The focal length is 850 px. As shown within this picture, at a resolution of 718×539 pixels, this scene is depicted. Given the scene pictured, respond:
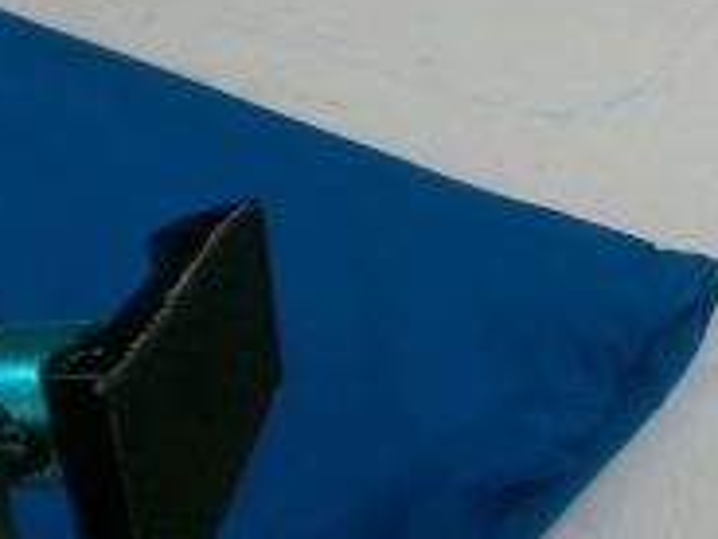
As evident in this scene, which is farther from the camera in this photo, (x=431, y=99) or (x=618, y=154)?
(x=431, y=99)

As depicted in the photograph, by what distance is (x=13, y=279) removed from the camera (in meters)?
0.246

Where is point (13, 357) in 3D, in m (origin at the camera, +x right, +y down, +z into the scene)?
(-0.032, 0.008, 0.085)

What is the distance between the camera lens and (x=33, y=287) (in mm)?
242

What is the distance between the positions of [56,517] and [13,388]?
0.371ft

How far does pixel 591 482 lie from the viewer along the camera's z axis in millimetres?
171

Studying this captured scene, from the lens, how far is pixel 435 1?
341mm

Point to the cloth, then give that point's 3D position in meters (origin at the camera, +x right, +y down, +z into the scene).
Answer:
(52, 275), at (-0.081, 0.001, 0.244)

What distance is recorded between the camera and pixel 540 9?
32.6 cm

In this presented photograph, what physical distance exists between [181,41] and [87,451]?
0.950 feet

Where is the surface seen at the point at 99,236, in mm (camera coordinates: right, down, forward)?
(-72, -10, 254)

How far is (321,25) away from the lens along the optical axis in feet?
1.106

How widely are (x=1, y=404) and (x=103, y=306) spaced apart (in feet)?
0.498

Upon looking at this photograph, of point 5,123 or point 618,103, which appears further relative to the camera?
point 5,123

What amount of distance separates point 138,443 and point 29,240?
19.6 cm

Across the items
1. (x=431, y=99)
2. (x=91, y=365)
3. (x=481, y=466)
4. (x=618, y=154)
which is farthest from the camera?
(x=431, y=99)

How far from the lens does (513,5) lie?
1.083 feet

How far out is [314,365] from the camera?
0.202 meters
